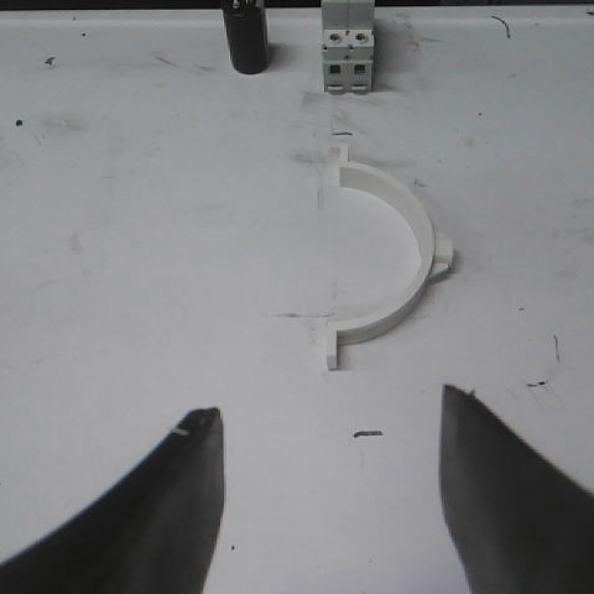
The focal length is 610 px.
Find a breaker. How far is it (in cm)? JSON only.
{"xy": [354, 25], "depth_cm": 41.9}
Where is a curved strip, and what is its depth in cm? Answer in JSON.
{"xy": [345, 331], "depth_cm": 34.5}
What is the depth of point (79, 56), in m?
0.477
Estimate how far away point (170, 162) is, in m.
0.424
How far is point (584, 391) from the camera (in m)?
0.335
